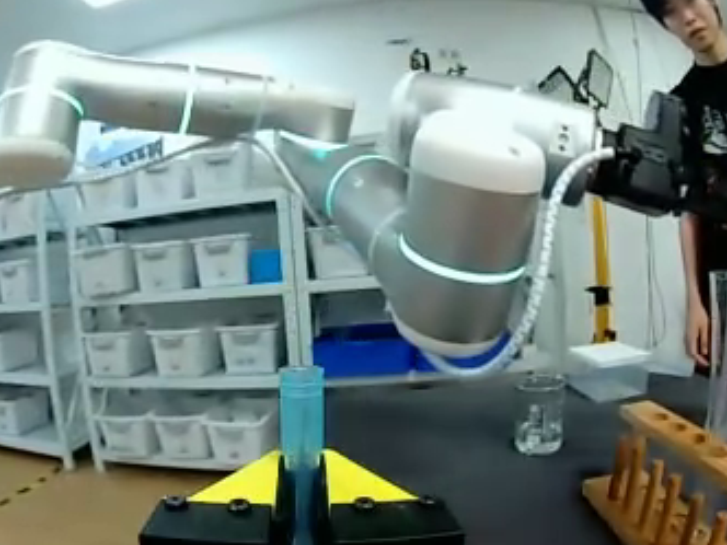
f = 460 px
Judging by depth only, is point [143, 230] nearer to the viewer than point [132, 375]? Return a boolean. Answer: False
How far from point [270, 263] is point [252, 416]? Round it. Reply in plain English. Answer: As the crow flies, point [252, 416] to point [270, 263] is 0.7 m.
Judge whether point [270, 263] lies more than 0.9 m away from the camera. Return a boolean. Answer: True
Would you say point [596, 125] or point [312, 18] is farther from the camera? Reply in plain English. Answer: Of point [596, 125] and point [312, 18], the more distant from the viewpoint is point [312, 18].
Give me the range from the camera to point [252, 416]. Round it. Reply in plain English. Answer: In camera coordinates, point [252, 416] has a depth of 2.1 m.
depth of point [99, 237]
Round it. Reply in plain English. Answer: Seen from the camera, point [99, 237] lies at a depth of 2.4 m.
